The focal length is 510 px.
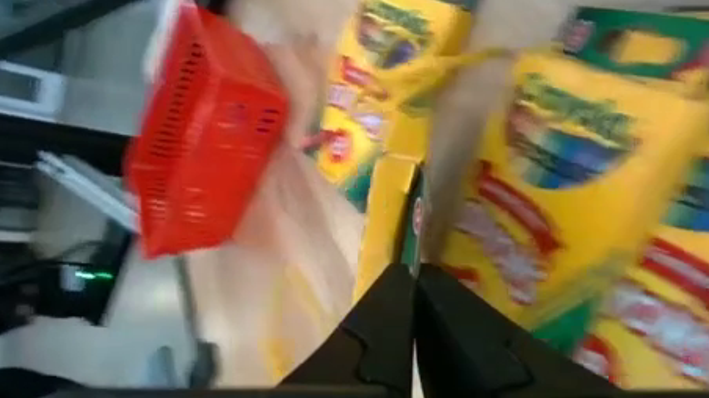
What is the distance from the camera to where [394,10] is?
0.227m

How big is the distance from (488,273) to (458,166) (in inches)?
2.20

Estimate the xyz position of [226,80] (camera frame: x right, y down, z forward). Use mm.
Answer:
(-70, -64, 276)

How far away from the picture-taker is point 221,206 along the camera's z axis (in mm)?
338

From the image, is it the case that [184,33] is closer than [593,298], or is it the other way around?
[593,298]

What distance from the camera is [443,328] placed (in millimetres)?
77

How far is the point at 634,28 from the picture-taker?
0.138 meters

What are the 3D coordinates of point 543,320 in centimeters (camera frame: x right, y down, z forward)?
(5.0, 3.2, 13.3)

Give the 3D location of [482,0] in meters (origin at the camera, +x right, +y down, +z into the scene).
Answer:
(0.051, -0.079, 0.199)

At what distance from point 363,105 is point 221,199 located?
0.140m

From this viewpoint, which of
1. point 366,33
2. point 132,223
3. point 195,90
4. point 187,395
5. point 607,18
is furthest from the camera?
point 132,223

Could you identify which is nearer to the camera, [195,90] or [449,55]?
[449,55]

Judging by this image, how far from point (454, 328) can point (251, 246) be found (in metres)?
0.281

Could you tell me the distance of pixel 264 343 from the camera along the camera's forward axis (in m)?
0.312

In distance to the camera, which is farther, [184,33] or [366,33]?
[184,33]

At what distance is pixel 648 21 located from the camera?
135mm

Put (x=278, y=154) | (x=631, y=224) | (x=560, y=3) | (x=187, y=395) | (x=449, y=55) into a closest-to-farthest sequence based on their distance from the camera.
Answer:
1. (x=187, y=395)
2. (x=631, y=224)
3. (x=560, y=3)
4. (x=449, y=55)
5. (x=278, y=154)

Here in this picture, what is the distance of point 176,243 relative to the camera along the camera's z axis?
0.338 metres

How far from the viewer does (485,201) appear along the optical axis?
16.5 cm

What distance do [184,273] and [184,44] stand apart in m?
0.195

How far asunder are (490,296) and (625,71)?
0.241 feet

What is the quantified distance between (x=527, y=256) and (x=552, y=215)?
1.4cm

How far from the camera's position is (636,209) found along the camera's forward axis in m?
0.117
